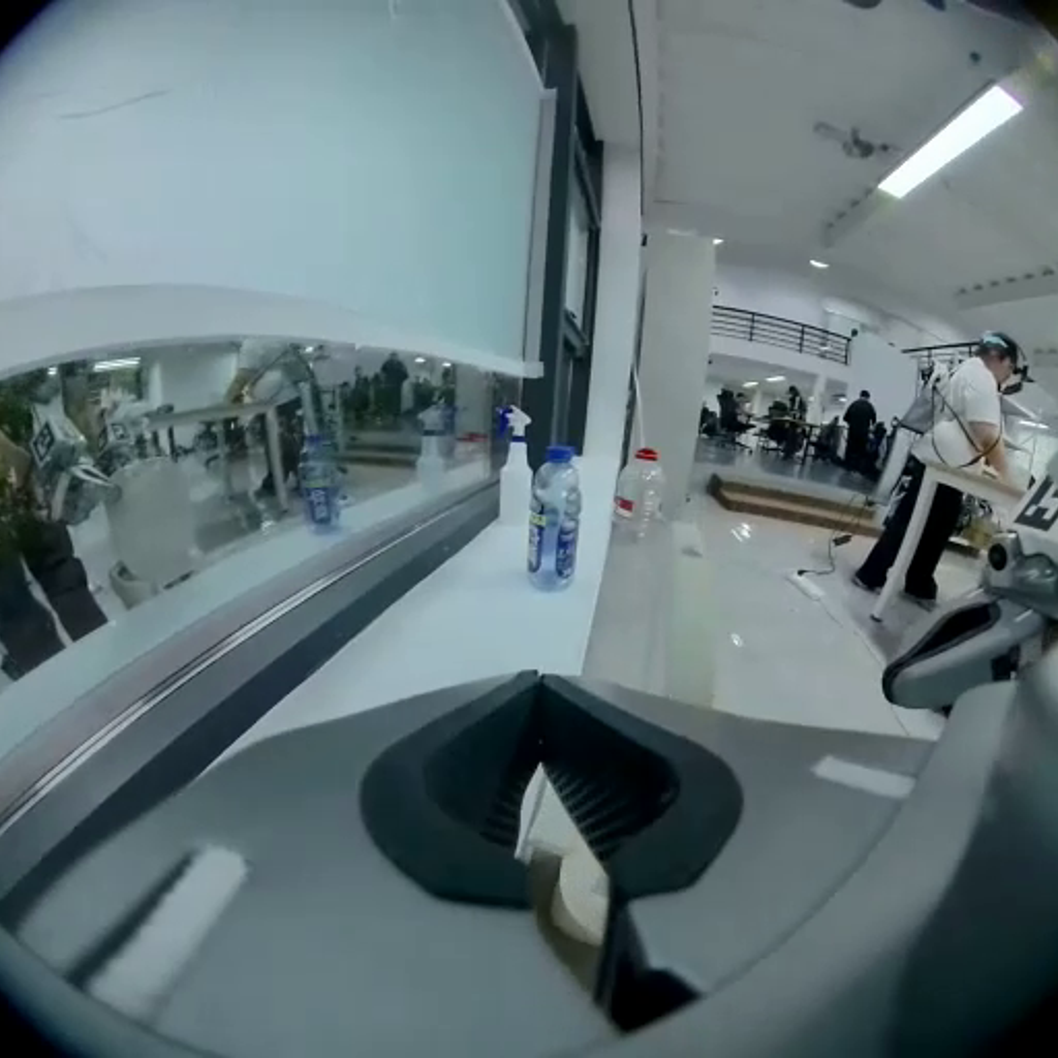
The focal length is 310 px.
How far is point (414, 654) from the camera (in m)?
0.37
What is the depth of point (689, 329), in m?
1.57
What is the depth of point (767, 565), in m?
1.49
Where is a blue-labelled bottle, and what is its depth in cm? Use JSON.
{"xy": [558, 501], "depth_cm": 48.1}
